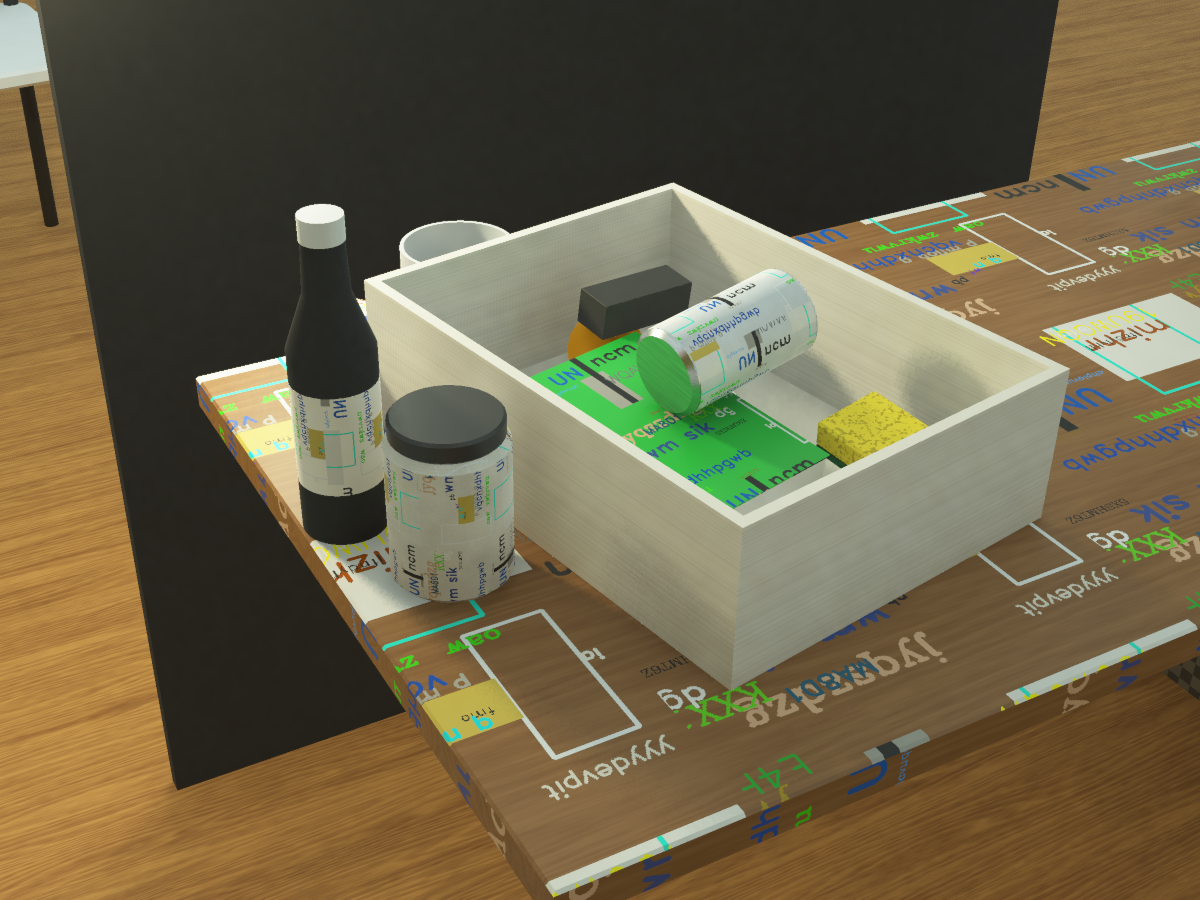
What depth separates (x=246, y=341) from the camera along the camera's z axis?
167.4 cm

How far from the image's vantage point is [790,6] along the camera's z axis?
181.5 cm

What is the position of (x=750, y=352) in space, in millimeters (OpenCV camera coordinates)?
(104, -67, 1100)

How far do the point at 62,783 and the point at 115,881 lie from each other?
0.611ft

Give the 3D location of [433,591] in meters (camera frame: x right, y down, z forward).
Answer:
(-0.107, 0.091, 1.021)

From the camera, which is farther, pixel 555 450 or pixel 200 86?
pixel 200 86

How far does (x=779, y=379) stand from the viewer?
4.197 ft

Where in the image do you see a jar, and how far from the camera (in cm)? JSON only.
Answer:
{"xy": [449, 493], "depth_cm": 98.0}

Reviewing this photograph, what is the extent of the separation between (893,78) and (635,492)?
1134 millimetres

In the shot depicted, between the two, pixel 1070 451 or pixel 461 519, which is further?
pixel 1070 451

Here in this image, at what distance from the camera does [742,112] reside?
1.853 metres

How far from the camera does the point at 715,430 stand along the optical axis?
110.7 cm

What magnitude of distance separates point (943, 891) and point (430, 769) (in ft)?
2.054

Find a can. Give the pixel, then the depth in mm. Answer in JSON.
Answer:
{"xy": [726, 341], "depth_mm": 1090}

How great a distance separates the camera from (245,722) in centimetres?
192.0

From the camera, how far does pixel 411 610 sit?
102.5cm

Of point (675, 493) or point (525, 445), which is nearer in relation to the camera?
point (675, 493)

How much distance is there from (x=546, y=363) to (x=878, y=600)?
388mm

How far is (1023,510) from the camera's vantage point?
1.102 metres
